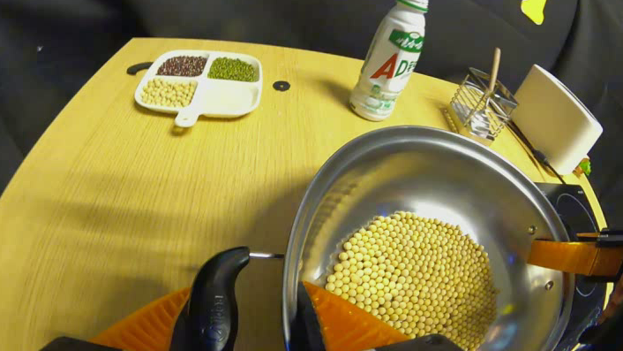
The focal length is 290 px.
| range to the pot @ (434, 250) (inches) | 9 |
| range to the handle @ (216, 318) (inches) | 4 |
| range pixel (488, 197) to the pot @ (434, 250) (inches) | 3 |
| pixel (386, 308) range from camera (inches) | 7 |
| pixel (437, 157) camera depth (inches) | 9 |
| depth at pixel (265, 295) (inches) | 7 |
| pixel (488, 197) depth value (inches) | 10 |
